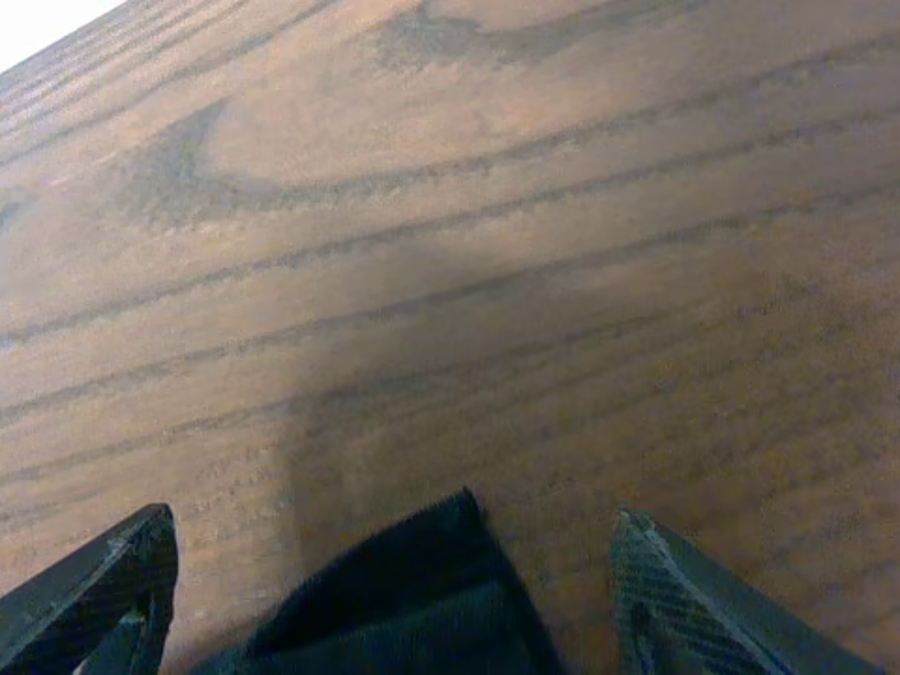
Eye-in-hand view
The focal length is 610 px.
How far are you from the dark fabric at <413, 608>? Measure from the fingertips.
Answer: 16mm
